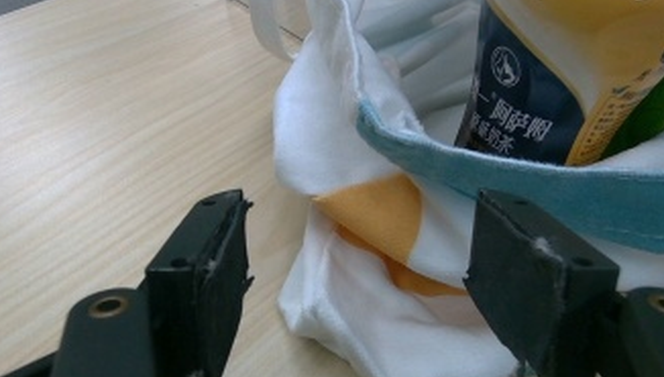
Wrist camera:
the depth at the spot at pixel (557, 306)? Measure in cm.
7.1 cm
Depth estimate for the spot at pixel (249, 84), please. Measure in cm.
30.3 cm
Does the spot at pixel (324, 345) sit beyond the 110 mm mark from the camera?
yes
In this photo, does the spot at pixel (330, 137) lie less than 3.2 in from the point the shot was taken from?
no
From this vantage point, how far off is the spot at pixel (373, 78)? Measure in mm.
157 mm
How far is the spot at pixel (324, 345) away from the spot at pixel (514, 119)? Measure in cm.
10.8 cm
